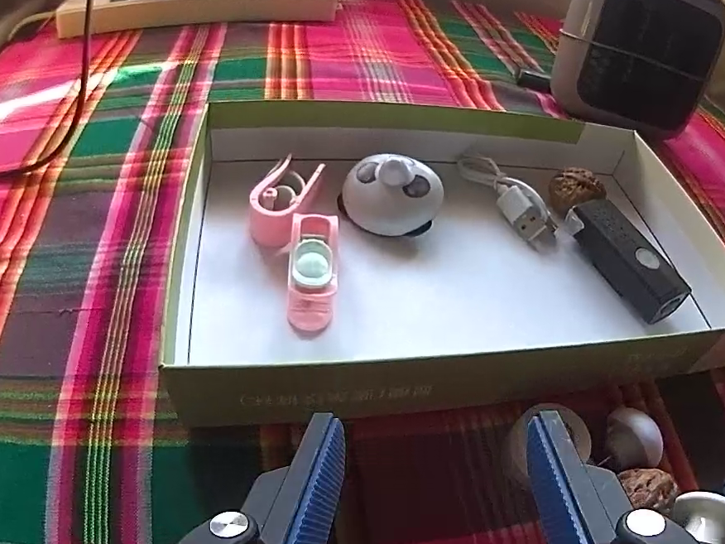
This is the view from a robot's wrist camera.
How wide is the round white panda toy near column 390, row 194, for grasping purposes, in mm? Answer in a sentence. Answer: The round white panda toy near column 390, row 194 is approximately 44 mm in width.
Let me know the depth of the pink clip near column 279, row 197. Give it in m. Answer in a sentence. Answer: The estimated depth of the pink clip near column 279, row 197 from the camera is 0.210 m.
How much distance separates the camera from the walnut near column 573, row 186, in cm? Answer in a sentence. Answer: From the viewpoint of this photo, the walnut near column 573, row 186 is 24.7 cm away.
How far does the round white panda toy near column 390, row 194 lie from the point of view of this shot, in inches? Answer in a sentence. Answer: From the viewpoint of this photo, the round white panda toy near column 390, row 194 is 8.5 in away.
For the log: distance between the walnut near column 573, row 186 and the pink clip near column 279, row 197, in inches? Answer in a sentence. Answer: The walnut near column 573, row 186 and the pink clip near column 279, row 197 sit about 5.6 in from each other.
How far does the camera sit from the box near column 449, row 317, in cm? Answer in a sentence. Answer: Measured from the camera, the box near column 449, row 317 is 20.0 cm away.
